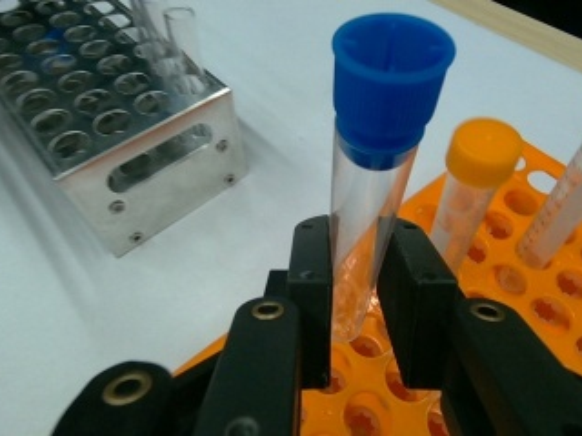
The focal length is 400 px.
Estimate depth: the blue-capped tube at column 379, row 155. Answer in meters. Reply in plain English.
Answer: As far as I can tell, the blue-capped tube at column 379, row 155 is 0.056 m from the camera.
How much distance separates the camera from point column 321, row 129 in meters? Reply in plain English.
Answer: Along the camera's viewing axis, point column 321, row 129 is 0.308 m out.
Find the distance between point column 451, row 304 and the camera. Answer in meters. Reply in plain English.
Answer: In camera coordinates, point column 451, row 304 has a depth of 0.070 m.
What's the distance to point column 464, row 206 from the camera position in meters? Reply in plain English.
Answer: As far as I can tell, point column 464, row 206 is 0.128 m from the camera.
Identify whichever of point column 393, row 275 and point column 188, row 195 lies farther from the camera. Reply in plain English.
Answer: Between point column 393, row 275 and point column 188, row 195, the one lying at greater depth is point column 188, row 195.
